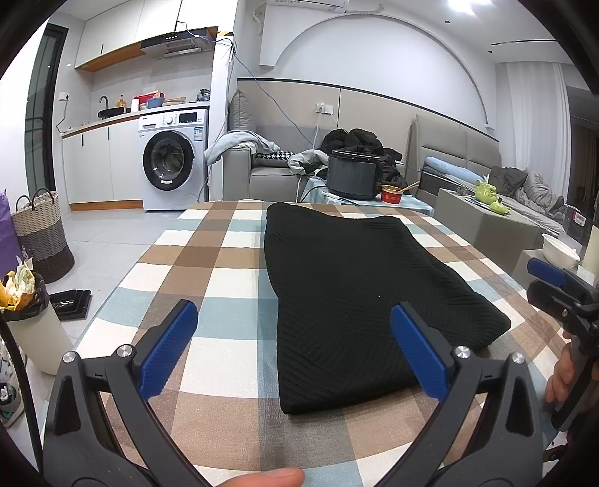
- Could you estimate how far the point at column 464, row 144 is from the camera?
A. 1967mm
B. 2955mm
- B
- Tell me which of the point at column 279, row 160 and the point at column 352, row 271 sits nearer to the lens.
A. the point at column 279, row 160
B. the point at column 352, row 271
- B
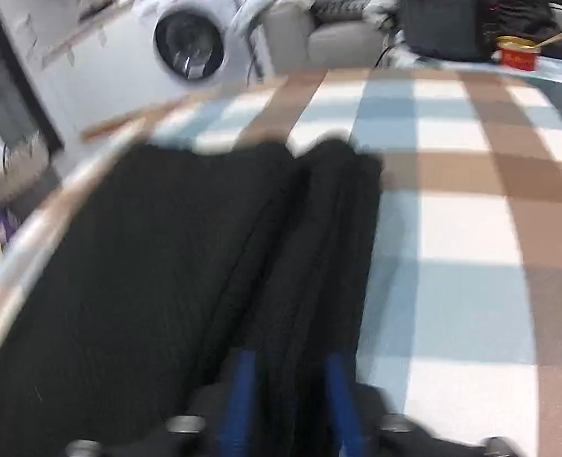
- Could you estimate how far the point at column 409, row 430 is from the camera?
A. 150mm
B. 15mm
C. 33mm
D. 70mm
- D
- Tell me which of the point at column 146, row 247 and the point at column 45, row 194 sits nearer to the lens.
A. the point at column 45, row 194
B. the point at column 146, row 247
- B
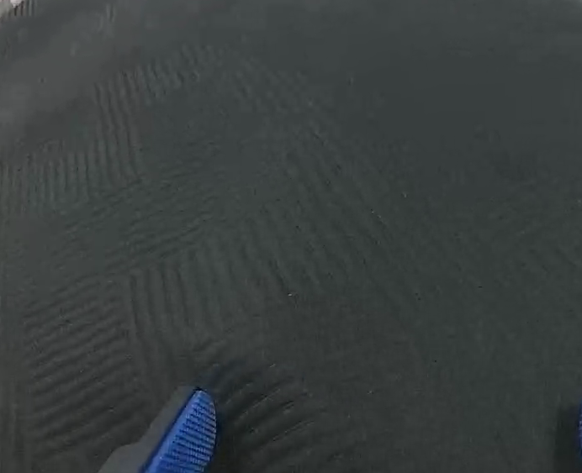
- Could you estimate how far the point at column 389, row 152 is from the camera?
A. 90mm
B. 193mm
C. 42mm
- B
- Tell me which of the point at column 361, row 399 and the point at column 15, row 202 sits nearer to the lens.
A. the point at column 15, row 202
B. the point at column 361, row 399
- B
